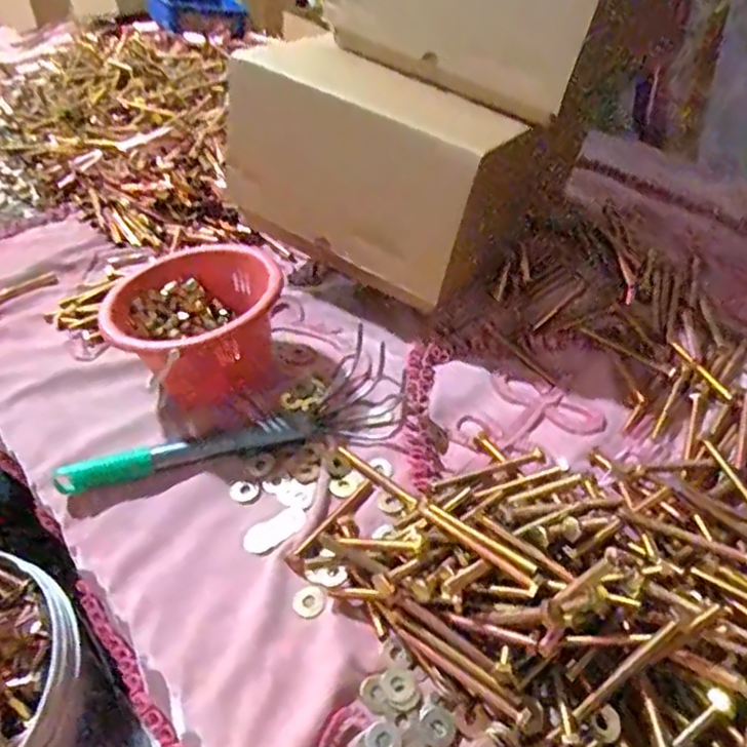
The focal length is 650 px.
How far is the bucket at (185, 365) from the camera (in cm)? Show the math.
Opposite edges: (191, 247), (191, 437)
Actual size ≈ 19.7 cm
Apparent size = 437 - 247 = 190 px
Depth = focal length * actual size / apparent size = 650 * 19.7 / 190 = 67.4 cm
